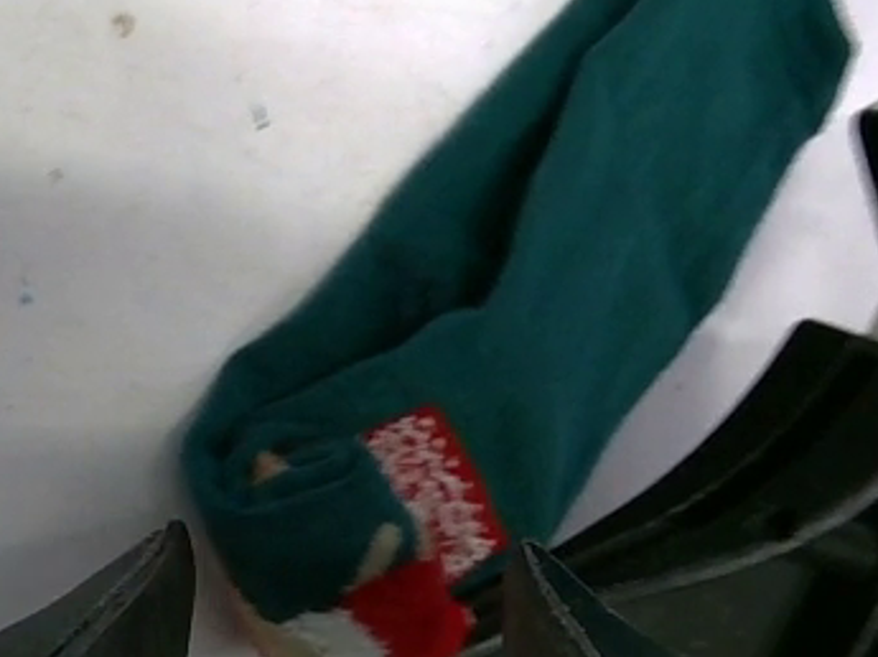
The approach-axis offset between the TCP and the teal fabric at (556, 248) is 3 inches.
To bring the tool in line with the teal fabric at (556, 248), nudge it right.
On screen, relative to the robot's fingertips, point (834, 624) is lower.
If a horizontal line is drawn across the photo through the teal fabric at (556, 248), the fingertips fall below it.
